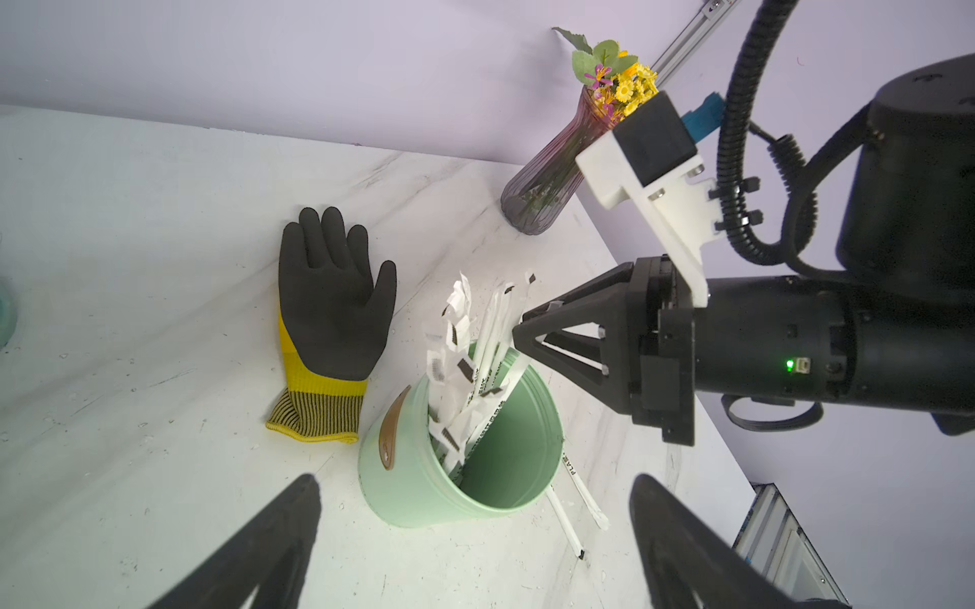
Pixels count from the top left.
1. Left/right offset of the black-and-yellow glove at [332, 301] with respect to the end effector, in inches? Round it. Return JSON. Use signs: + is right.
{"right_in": -6}
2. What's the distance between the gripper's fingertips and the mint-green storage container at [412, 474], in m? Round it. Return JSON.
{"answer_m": 0.13}
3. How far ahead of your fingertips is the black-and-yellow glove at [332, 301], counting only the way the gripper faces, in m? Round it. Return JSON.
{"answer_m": 0.25}
